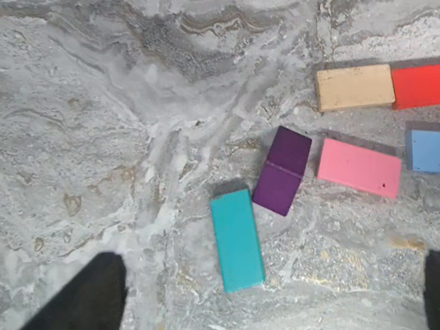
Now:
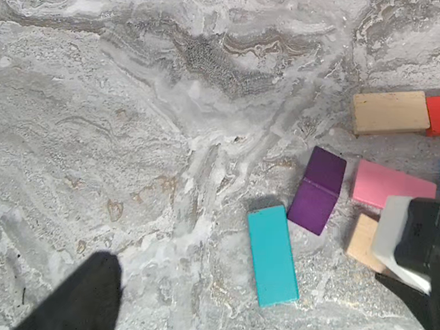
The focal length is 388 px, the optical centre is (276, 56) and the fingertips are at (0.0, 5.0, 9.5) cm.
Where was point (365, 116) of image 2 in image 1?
[329, 93]
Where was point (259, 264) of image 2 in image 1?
[225, 249]
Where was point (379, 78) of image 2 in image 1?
[344, 53]
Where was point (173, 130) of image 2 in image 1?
[130, 118]
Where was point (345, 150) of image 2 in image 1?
[310, 128]
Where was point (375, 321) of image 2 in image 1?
[342, 296]
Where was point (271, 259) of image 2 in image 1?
[237, 244]
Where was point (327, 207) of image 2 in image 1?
[292, 187]
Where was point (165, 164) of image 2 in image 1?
[123, 153]
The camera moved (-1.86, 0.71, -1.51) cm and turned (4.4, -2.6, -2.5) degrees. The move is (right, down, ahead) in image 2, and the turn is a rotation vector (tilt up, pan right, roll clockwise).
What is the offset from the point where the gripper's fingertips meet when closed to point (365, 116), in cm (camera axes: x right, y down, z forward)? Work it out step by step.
Match in image 1: (329, 93)
Lens distortion: small
With the camera's turn undone = (329, 93) rotated by (-4.4, 2.6, 2.5) degrees = (345, 126)
Shift in x = 345 - 365 = -20 px
Pixels from centre = 345 - 276 = 69 px
Depth = (focal length · move right - pixels from centre · move ahead) / shift = (388 · (-1.86) - 69 · (-1.51)) / (-20) = (-721.68 - (-104.19)) / (-20) = -617.49 / (-20) = 30.9 cm
Right of the camera ≈ 7.1 cm
Down from the camera ≈ 4.5 cm
Offset = (right, down, depth) - fingertips = (7.1, 4.5, 30.9) - (0.0, 5.0, 9.5) = (7.1, -0.5, 21.4) cm
Between the fingers? no
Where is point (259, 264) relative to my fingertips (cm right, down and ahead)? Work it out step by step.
Match in image 1: (225, 249)
Lens distortion: small
With the camera's turn undone = (225, 249) rotated by (-4.4, 2.6, 2.5) degrees = (232, 284)
Shift in x = 232 - 259 = -27 px
Pixels from centre = 232 - 276 = -44 px
Depth = (focal length · move right - pixels from centre · move ahead) / shift = (388 · (-1.86) - (-44) · (-1.51)) / (-27) = (-721.68 - 66.44) / (-27) = -788.12 / (-27) = 29.2 cm
Right of the camera ≈ -1.2 cm
Down from the camera ≈ 14.7 cm
Offset = (right, down, depth) - fingertips = (-1.2, 14.7, 29.2) - (0.0, 5.0, 9.5) = (-1.2, 9.7, 19.7) cm
Between the fingers? no
